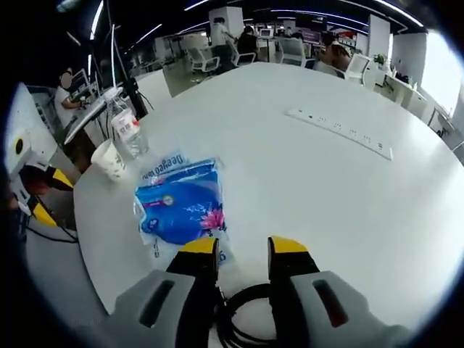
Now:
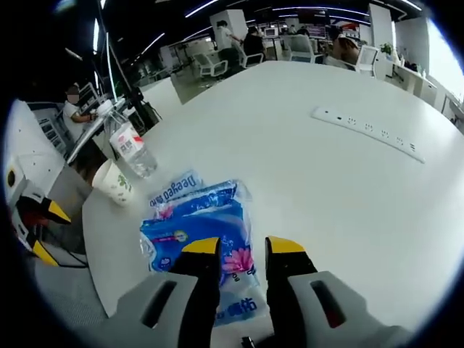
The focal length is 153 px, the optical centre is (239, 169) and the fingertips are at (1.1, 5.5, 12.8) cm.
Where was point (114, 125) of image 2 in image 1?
[114, 110]
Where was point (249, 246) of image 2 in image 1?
[222, 207]
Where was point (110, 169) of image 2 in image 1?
[109, 147]
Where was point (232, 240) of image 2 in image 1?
[209, 201]
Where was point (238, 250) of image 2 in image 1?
[213, 210]
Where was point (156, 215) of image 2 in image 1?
[148, 183]
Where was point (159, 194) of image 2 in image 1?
[150, 170]
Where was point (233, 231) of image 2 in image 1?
[209, 194]
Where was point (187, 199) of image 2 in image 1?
[175, 172]
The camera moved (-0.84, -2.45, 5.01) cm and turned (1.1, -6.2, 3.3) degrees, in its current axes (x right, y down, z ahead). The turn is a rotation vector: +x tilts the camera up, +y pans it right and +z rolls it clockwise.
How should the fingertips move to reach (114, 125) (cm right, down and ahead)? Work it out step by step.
Same point in image 1: (114, 110)
Lens distortion: too large to triangulate
Depth ≈ 18.9 cm
Right of the camera ≈ -21.2 cm
Down from the camera ≈ -7.6 cm
Offset = (right, down, depth) - fingertips = (-21.2, -7.6, 18.9) - (1.1, 5.5, 12.8) = (-22.3, -13.1, 6.1) cm
Would the fingertips close on that exact spot? no
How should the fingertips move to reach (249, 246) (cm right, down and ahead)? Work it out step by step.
Same point in image 1: (222, 207)
Lens distortion: too large to triangulate
Depth ≈ 13.7 cm
Right of the camera ≈ 1.0 cm
Down from the camera ≈ 7.6 cm
Offset = (right, down, depth) - fingertips = (1.0, 7.6, 13.7) - (1.1, 5.5, 12.8) = (-0.1, 2.1, 0.9) cm
Would the fingertips close on that exact spot? no
